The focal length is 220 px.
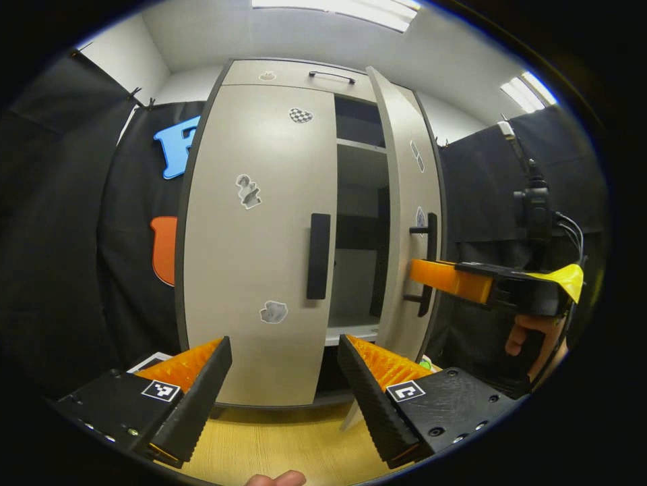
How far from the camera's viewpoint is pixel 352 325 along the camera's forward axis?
58.6cm

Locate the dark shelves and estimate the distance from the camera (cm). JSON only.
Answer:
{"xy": [359, 146], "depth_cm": 38.9}

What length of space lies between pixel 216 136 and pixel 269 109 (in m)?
0.12

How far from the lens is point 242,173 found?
31.4 cm

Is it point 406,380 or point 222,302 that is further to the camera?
point 222,302

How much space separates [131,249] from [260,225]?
0.60 m

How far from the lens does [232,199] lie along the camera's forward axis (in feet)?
1.02

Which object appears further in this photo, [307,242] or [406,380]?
[307,242]

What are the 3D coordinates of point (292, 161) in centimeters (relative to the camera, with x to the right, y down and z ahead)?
(-4.9, -15.6, 33.8)

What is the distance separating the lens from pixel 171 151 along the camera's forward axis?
615 millimetres

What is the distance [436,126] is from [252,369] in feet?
6.08

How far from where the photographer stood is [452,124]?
1292mm

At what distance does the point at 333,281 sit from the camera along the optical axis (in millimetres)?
685

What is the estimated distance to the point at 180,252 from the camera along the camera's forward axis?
28.1 cm

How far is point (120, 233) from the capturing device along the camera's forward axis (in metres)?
0.51

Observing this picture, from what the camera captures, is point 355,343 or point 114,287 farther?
point 114,287

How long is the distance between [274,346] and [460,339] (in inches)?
46.43

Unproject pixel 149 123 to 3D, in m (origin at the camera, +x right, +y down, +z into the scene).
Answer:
(-0.731, -0.618, 0.567)

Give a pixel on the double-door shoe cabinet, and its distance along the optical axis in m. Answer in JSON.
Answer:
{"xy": [293, 230], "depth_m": 0.339}
